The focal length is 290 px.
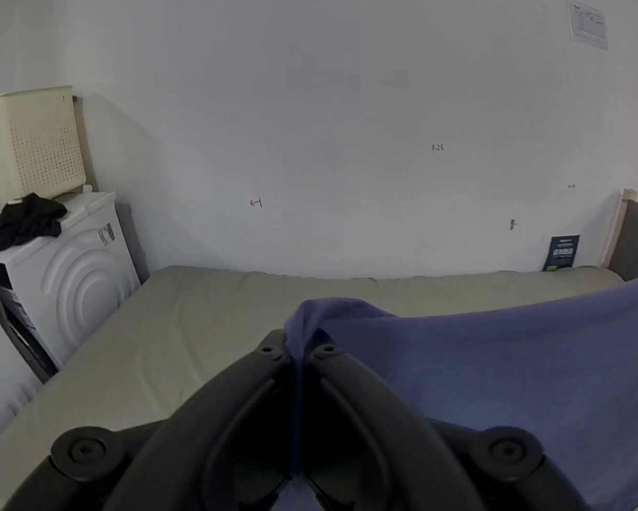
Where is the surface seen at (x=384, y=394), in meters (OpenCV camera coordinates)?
(0.018, 0.038, 0.075)

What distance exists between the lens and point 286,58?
78.9 centimetres

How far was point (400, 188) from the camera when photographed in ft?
3.19

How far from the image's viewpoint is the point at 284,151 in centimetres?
95.3

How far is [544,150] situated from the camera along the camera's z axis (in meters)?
0.83

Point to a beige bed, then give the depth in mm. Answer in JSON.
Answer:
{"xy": [174, 321], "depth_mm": 879}

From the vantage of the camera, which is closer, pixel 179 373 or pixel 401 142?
pixel 179 373

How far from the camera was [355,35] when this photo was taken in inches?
28.77

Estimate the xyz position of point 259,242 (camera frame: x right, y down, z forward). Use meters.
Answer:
(-0.235, -0.051, 1.149)

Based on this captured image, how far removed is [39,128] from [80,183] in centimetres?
32.4

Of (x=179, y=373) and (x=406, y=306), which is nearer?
(x=179, y=373)

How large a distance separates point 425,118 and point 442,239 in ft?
1.48

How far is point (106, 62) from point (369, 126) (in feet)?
3.65

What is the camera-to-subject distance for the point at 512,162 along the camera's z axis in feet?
2.87

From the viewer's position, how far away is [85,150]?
1.03 metres

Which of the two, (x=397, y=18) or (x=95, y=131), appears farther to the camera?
(x=95, y=131)

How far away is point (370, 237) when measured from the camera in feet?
3.55

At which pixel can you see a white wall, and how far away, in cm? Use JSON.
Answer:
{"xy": [309, 47], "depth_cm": 76.4}

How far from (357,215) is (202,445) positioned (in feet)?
3.35
